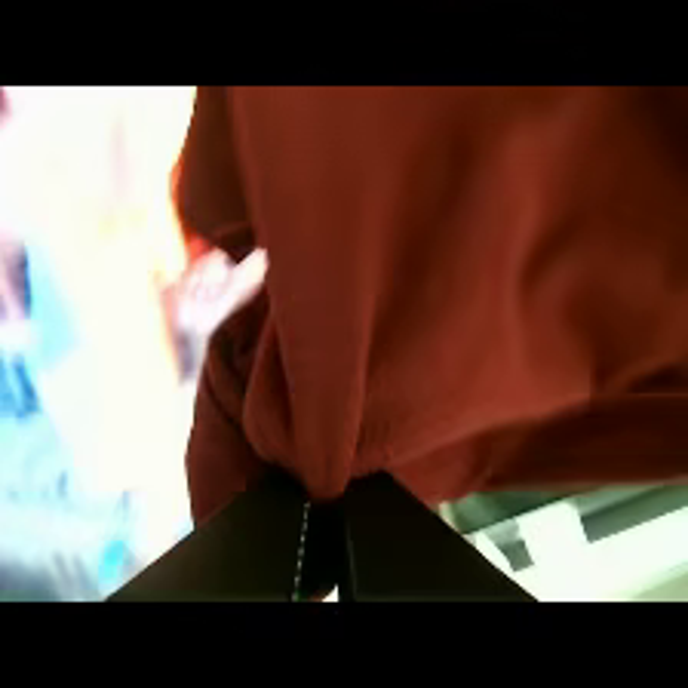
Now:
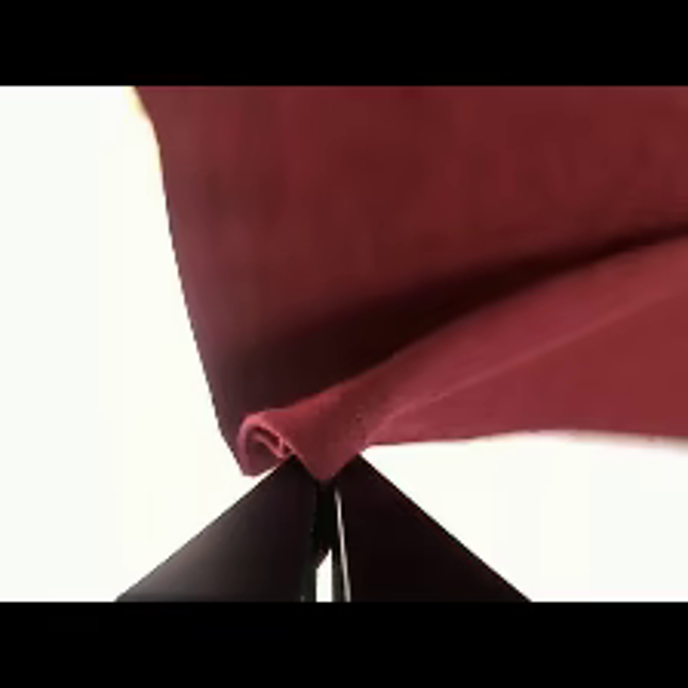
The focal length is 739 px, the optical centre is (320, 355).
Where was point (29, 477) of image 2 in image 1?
[106, 469]
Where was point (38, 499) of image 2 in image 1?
[118, 480]
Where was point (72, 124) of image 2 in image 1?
[38, 247]
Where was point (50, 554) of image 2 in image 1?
[140, 511]
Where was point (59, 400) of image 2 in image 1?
[105, 416]
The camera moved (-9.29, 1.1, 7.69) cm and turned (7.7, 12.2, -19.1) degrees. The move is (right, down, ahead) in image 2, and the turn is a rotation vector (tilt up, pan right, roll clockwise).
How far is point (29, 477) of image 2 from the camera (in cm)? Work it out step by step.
Match in image 1: (106, 469)
Lens distortion: small
Without the rotation = (106, 469) rotated by (-7.7, -12.2, 19.1) degrees = (-132, 473)
Shift in x = -132 - 29 = -161 px
Pixels from centre = -132 - 320 = -452 px
Depth = (focal length * move right - pixels from centre * move ahead) / shift = (739 * (-9.29) - (-452) * 7.69) / (-161) = (-6865.31 - (-3475.88)) / (-161) = -3389.43 / (-161) = 21.1 cm
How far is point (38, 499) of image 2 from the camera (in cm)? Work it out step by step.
Match in image 1: (118, 480)
Lens distortion: small
Without the rotation = (118, 480) rotated by (-7.7, -12.2, 19.1) degrees = (-123, 489)
Shift in x = -123 - 38 = -161 px
Pixels from centre = -123 - 320 = -443 px
Depth = (focal length * move right - pixels from centre * move ahead) / shift = (739 * (-9.29) - (-443) * 7.69) / (-161) = (-6865.31 - (-3406.67)) / (-161) = -3458.64 / (-161) = 21.5 cm
